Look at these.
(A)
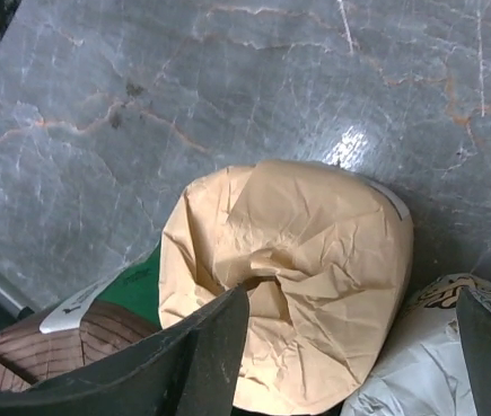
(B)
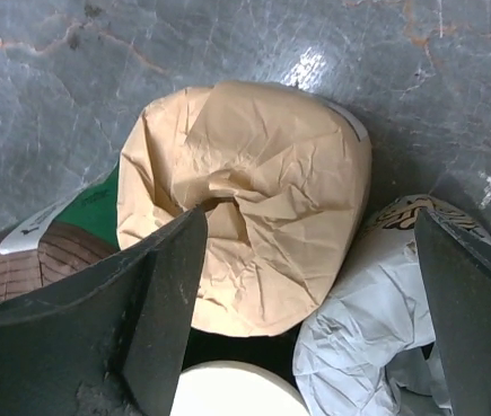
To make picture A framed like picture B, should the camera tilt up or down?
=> Down
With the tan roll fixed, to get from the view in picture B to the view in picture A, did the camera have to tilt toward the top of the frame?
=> Yes
